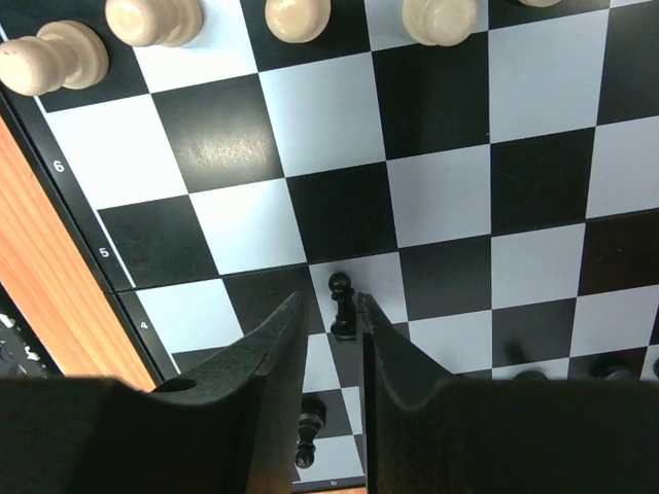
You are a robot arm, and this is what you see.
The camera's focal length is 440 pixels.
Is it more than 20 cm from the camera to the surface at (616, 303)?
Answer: no
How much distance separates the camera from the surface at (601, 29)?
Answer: It's about 11.4 cm away.
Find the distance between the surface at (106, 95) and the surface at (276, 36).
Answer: About 5.2 cm, straight-line.
